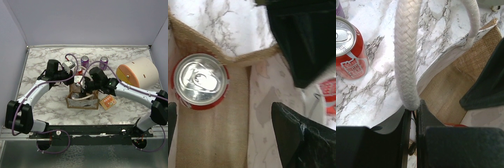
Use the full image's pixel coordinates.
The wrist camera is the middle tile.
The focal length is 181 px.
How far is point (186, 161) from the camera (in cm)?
28.2
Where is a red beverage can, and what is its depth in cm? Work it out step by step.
Location: (201, 81)
Edge pixels: (173, 81), (229, 81)
Size in the image = 229 − 173 = 56 px
Real size ≈ 5.6 cm
Depth = focal length × real size ÷ size in the image = 181 × 5.6 ÷ 56 = 18.1 cm
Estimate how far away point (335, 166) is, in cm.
6.2
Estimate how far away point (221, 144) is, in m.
0.294
